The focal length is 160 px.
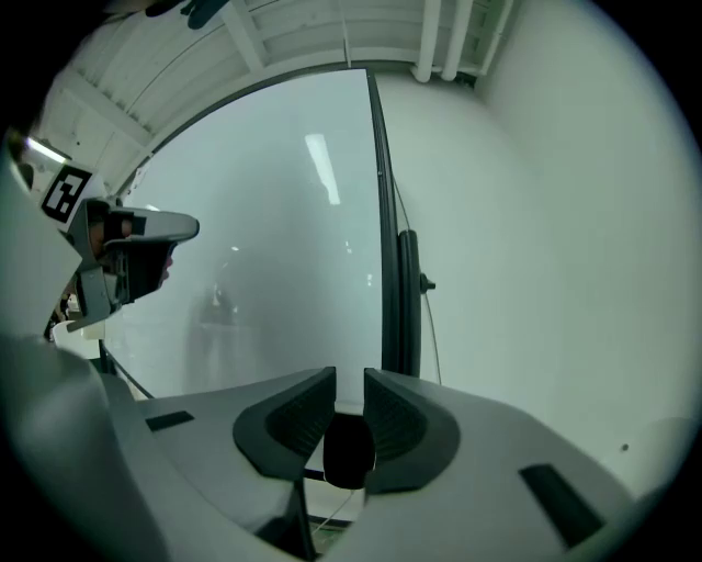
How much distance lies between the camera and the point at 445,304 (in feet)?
1.553

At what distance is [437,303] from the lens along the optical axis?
0.475 metres

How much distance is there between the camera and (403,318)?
16.8 centimetres

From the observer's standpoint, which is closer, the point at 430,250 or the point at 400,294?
the point at 400,294

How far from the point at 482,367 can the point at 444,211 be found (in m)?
0.554

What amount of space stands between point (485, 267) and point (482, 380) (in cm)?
38.8

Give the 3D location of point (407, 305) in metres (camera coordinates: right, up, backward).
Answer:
(0.059, -0.023, -0.168)

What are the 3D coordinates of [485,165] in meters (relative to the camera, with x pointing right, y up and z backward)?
(0.615, 0.546, -0.541)

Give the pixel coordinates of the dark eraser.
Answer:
(349, 450)

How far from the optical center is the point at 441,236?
1.662 ft

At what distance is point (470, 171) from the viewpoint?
539 millimetres

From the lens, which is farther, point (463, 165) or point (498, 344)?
point (463, 165)

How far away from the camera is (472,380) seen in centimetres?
43.2

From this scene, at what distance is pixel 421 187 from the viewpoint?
0.540 m

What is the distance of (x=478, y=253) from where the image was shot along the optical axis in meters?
0.490

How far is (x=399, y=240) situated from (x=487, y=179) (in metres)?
0.759

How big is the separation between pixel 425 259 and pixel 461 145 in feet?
2.129
